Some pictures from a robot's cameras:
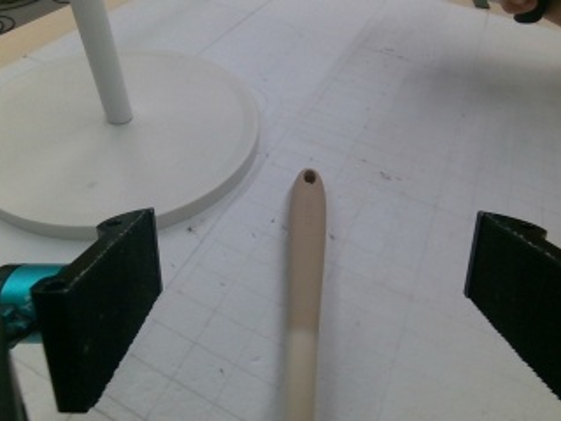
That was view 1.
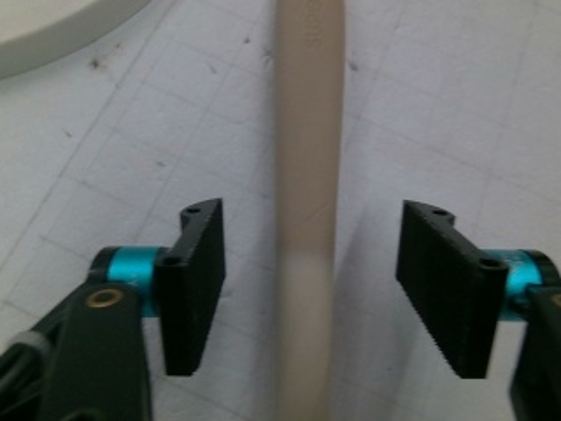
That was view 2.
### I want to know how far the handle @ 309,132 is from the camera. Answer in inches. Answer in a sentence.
Its depth is about 4.5 inches.

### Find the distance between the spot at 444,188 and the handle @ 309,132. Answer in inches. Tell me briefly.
1.9 inches

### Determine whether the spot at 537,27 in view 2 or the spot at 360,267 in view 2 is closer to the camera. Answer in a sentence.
The spot at 360,267 in view 2 is in front.

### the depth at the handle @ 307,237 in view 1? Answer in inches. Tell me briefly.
8.7 inches or so.

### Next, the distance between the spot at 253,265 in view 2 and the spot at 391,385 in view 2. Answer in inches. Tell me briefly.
Roughly 2.0 inches.

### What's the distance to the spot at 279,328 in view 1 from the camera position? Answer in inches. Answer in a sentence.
I'd estimate 7.9 inches.

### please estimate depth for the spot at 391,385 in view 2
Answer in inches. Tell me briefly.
About 4.2 inches from the camera.

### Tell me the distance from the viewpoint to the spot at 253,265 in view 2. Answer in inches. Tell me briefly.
Roughly 4.5 inches.

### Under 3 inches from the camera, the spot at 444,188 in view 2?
No

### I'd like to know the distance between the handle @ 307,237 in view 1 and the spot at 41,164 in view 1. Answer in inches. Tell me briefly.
Approximately 7.1 inches.

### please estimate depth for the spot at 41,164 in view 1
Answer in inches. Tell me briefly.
About 9.7 inches.

